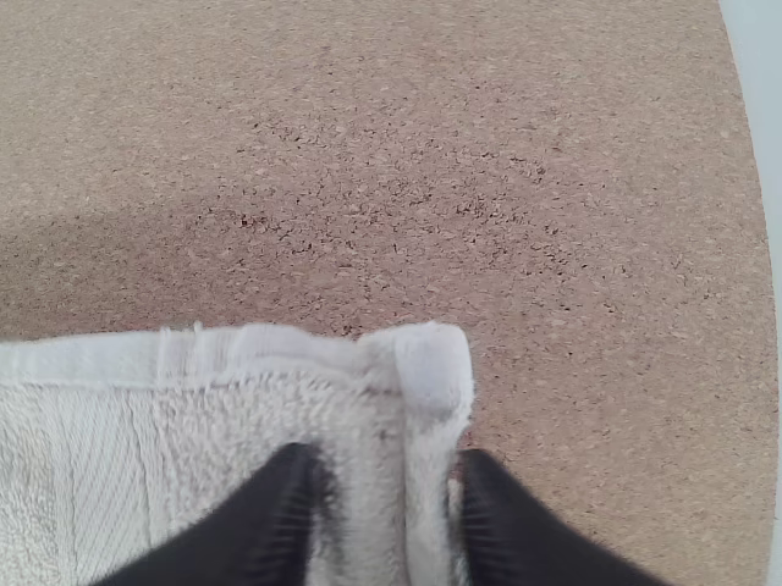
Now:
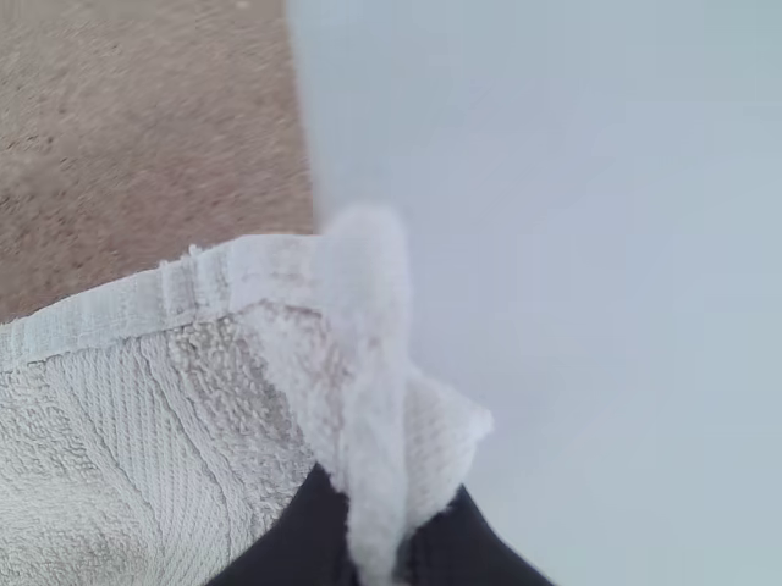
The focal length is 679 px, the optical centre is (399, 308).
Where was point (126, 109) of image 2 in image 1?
[636, 180]
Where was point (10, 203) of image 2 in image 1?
[484, 214]
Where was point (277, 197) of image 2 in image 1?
[755, 309]
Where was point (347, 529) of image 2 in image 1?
on the gripper
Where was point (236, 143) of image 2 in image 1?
[730, 252]
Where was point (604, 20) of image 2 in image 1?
out of view
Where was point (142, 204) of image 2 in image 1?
[645, 274]
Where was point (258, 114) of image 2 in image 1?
[747, 235]
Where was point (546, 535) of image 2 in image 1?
out of view
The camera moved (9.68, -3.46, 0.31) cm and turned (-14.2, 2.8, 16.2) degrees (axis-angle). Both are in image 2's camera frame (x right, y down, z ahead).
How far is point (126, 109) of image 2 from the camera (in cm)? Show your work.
Match in image 1: (636, 180)
Lens distortion: too large to triangulate
Depth ≈ 13.7 cm
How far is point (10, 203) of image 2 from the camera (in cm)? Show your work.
Match in image 1: (484, 214)
Lens distortion: too large to triangulate
Depth ≈ 13.8 cm
